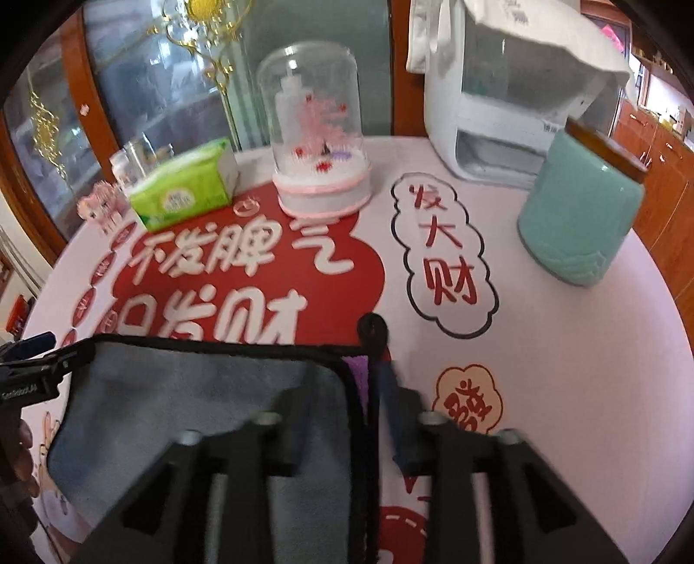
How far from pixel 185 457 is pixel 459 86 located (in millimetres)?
333

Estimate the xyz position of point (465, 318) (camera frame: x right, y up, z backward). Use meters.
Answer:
(0.087, -0.015, -0.183)

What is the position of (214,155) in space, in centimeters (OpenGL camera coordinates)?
(-15.7, 16.8, -25.1)

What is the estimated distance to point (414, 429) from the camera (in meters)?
0.077

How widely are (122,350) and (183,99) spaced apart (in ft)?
1.538

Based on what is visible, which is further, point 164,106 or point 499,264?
point 164,106

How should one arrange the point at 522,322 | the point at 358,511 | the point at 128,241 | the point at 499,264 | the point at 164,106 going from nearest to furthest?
the point at 358,511, the point at 522,322, the point at 499,264, the point at 128,241, the point at 164,106

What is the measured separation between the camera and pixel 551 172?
0.157 meters

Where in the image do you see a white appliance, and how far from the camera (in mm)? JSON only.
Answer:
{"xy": [499, 108], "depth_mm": 186}

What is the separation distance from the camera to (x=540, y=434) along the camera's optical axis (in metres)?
0.126

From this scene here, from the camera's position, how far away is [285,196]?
25.0cm

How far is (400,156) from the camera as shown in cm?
33.3

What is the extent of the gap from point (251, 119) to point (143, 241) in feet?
0.995

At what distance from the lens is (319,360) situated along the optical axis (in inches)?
6.26

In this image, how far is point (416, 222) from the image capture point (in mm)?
246

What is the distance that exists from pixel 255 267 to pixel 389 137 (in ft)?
1.050

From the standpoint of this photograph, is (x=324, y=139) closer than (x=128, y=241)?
Yes

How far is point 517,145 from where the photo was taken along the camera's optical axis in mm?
237

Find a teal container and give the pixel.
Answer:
[577, 216]
